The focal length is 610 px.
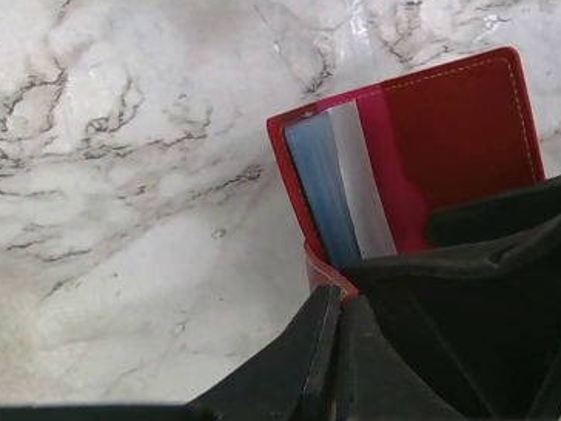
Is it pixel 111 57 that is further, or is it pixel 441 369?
pixel 111 57

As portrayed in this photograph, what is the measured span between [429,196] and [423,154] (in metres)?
0.016

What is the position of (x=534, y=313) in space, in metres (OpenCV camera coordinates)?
(0.056, 0.023, 0.128)

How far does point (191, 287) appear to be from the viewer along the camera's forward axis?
10.24 inches

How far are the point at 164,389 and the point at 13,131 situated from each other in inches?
4.69

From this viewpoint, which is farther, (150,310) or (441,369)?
(150,310)

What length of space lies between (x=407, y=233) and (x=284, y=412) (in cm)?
15.7

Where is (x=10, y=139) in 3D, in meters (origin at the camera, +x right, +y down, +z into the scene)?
(-0.101, -0.026, 0.243)

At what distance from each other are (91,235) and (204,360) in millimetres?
70

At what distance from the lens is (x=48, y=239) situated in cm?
25.0

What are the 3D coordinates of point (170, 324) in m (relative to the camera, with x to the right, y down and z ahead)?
(-0.046, 0.048, 0.261)

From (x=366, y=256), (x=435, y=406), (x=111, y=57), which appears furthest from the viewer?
(x=111, y=57)

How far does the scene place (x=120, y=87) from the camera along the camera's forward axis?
24.7 centimetres

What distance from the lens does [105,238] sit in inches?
9.95

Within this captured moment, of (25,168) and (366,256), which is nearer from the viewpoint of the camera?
(366,256)

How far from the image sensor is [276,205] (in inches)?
10.29

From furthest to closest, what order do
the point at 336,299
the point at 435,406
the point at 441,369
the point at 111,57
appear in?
the point at 111,57 → the point at 441,369 → the point at 336,299 → the point at 435,406

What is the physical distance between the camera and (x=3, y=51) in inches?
9.44

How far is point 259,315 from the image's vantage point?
0.873ft

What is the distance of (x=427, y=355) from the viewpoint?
6.55 inches

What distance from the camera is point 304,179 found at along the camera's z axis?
19.5cm

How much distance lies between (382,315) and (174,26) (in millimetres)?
144

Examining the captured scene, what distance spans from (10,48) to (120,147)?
0.170 feet
